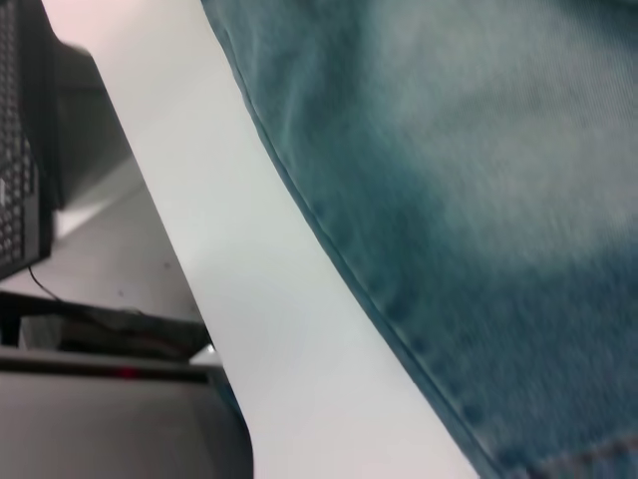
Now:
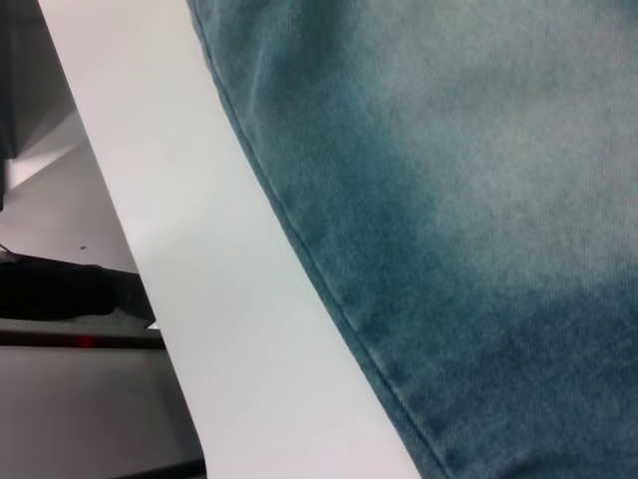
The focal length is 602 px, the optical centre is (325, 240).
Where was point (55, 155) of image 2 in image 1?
[100, 204]
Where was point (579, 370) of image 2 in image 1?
[573, 331]
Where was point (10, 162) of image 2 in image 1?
[57, 212]
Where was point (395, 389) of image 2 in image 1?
[418, 359]
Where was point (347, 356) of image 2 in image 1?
[377, 340]
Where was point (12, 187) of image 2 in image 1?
[59, 235]
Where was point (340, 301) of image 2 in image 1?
[367, 290]
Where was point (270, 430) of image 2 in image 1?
[313, 410]
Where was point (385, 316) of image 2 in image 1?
[408, 301]
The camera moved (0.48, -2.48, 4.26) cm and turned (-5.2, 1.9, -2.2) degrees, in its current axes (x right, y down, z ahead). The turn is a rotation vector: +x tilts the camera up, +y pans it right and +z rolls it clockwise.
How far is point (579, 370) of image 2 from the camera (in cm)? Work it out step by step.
Same point in image 1: (573, 331)
Lens distortion: small
With the camera's turn undone = (573, 331) rotated by (5.2, -1.9, 2.2) degrees = (545, 284)
Shift in y = 284 - 370 = -86 px
Pixels from centre = 284 - 240 = 44 px
Depth = (focal length * move down - pixels from centre * move ahead) / shift = (602 * (-2.48) - 44 * 4.26) / (-86) = (-1492.96 - 187.44) / (-86) = -1680.4 / (-86) = 19.5 cm
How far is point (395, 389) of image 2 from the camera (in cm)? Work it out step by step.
Same point in image 1: (418, 359)
Lens distortion: small
With the camera's turn undone = (418, 359) rotated by (5.2, -1.9, 2.2) degrees = (393, 306)
Shift in y = 306 - 389 = -83 px
Pixels from centre = 306 - 240 = 66 px
Depth = (focal length * move down - pixels from centre * move ahead) / shift = (602 * (-2.48) - 66 * 4.26) / (-83) = (-1492.96 - 281.16) / (-83) = -1774.12 / (-83) = 21.4 cm
